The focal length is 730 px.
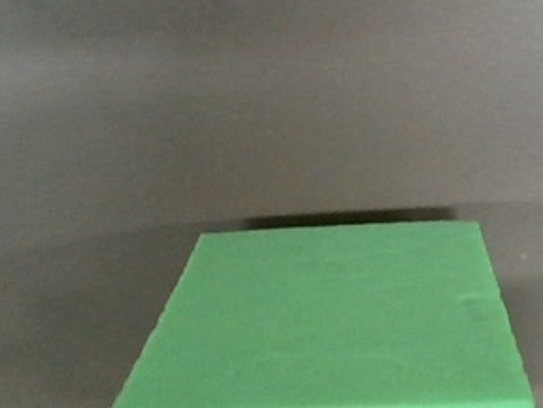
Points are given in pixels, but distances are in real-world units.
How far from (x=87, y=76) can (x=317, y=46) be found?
1.90 inches

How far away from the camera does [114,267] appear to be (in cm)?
17.7

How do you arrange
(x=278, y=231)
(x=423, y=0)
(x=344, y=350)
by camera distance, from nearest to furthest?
(x=344, y=350), (x=423, y=0), (x=278, y=231)

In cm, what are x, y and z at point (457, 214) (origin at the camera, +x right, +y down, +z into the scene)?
(4.2, 0.2, 16.2)

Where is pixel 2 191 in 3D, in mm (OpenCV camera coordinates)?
(-58, -3, 172)

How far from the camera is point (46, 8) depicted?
0.152 m

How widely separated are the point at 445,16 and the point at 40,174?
9.4 cm

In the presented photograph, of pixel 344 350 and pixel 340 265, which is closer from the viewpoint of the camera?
pixel 344 350

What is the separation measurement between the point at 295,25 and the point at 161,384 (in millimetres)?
74

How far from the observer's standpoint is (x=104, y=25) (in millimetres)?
152

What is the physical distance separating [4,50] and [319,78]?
6.5 centimetres

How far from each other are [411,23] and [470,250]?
4.7cm

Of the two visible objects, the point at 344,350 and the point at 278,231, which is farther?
the point at 278,231

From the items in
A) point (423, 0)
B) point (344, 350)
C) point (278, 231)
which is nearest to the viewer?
point (344, 350)

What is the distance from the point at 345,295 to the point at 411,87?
0.047 m

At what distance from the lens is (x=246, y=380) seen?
11.2 centimetres

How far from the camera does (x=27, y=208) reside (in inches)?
6.81

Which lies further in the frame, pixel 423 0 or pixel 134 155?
pixel 134 155

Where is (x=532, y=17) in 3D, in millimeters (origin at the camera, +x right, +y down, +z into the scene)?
(53, -38, 140)

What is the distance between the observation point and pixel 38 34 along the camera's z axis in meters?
0.155

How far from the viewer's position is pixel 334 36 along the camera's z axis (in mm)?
147

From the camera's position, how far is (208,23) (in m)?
0.150

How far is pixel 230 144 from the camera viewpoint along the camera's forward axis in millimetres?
161
